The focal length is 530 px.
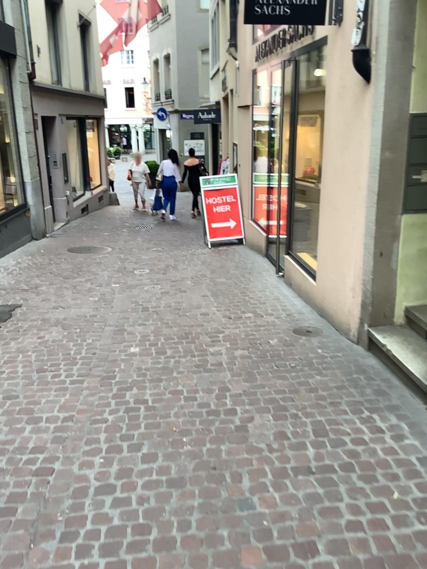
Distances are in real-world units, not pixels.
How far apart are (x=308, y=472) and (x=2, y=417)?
6.05 ft

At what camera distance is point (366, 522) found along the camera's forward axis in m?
2.23

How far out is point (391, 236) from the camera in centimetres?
384

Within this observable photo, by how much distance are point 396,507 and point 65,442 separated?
171 cm

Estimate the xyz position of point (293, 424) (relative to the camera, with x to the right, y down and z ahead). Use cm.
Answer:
(45, 80, 303)

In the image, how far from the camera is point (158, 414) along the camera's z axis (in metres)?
3.21

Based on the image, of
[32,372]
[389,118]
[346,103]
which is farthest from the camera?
[346,103]

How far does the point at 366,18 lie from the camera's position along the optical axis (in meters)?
3.62

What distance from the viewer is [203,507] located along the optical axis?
235 cm

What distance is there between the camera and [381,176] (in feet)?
12.2

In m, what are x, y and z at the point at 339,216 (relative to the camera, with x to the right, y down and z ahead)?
(1.06, -0.57, 4.50)

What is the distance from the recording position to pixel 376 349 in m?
4.02

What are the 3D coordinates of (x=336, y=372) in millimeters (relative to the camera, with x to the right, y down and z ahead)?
(859, 613, 3740)

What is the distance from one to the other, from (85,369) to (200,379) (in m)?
0.88

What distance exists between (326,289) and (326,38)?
6.88 feet

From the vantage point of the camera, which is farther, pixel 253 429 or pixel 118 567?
pixel 253 429

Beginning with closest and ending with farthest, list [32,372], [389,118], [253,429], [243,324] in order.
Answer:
[253,429] < [389,118] < [32,372] < [243,324]

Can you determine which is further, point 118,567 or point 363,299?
point 363,299

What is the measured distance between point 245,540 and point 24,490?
1.08 metres

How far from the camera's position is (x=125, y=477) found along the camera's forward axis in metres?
2.59

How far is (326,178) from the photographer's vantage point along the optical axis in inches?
181

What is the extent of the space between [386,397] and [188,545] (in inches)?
67.6
